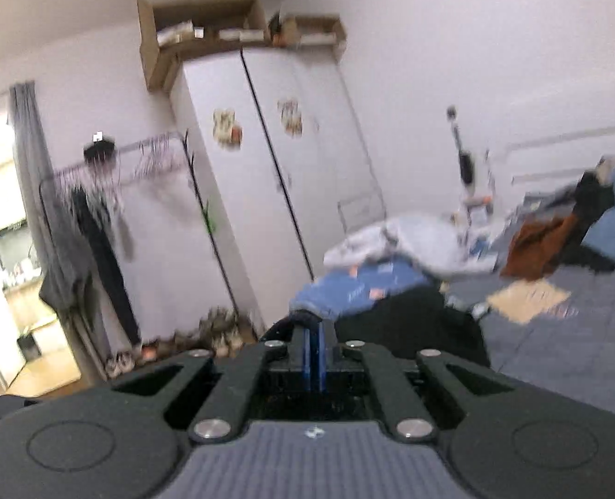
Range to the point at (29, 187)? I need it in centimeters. About 165.5 cm from the camera.
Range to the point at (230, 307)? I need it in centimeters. About 240.6 cm from the camera.
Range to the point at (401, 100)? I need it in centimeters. About 207.3 cm from the camera.
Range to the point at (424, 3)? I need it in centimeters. About 157.3 cm from the camera.
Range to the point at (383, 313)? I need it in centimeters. About 75.3 cm from the camera.
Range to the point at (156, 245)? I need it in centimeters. About 219.1 cm from the camera.
